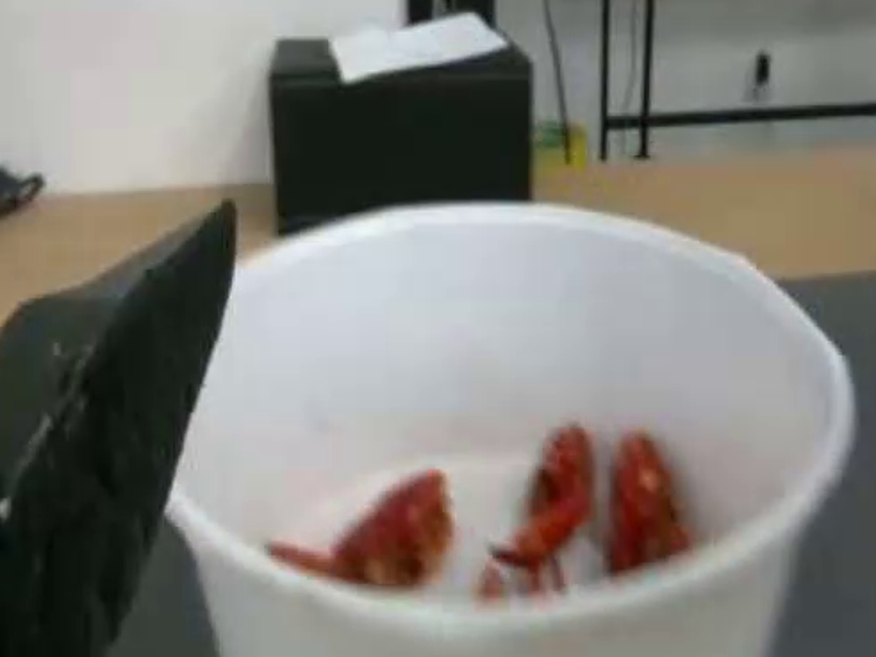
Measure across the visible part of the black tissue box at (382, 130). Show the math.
Actual size ≈ 19.9 cm
Edge pixels: (271, 137), (530, 123)
Size in pixels = √((530 − 271)² + (137 − 123)²) = 259 px
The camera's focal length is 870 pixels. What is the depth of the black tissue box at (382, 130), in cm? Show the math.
Distance from the camera = focal length × actual size ÷ size in pixels = 870 × 19.9 ÷ 259 = 66.8 cm
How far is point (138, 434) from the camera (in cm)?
10.0
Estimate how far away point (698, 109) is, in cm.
321.4
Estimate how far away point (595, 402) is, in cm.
38.7
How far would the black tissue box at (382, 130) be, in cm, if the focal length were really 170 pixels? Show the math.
Distance from the camera = focal length × actual size ÷ size in pixels = 170 × 19.9 ÷ 259 = 13.1 cm
